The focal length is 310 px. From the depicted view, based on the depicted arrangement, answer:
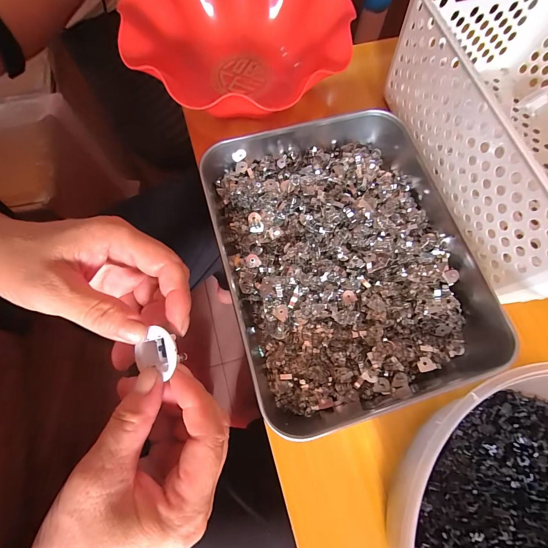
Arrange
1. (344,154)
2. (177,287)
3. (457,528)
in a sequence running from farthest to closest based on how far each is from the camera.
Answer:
(344,154), (457,528), (177,287)

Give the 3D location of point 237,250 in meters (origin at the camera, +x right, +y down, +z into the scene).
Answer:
(-0.034, -0.022, 0.281)

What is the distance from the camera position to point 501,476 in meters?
0.225

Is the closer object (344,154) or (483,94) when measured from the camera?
(483,94)

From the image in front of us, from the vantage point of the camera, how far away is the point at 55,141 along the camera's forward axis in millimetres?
432

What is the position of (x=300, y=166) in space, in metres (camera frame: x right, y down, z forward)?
(0.027, -0.107, 0.304)

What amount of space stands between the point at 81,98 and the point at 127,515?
72.1 cm

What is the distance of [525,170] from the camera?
206 mm

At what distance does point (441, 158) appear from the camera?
0.280 meters

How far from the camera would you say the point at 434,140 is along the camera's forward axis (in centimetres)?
28.1

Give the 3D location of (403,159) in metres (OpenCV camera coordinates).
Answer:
(0.131, -0.115, 0.308)

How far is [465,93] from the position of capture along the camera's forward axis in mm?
232

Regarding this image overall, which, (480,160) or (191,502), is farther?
(480,160)

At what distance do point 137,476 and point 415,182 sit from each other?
313 millimetres

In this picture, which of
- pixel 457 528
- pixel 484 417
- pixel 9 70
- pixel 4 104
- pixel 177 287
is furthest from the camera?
pixel 4 104

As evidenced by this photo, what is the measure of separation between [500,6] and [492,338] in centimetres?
33.8

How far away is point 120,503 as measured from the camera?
145 millimetres

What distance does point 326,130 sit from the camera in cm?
29.9

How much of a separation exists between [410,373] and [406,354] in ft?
0.049

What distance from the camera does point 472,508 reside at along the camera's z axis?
216mm

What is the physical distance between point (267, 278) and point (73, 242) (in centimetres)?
14.4

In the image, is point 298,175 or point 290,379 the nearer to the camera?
point 290,379

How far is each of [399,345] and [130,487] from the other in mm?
208
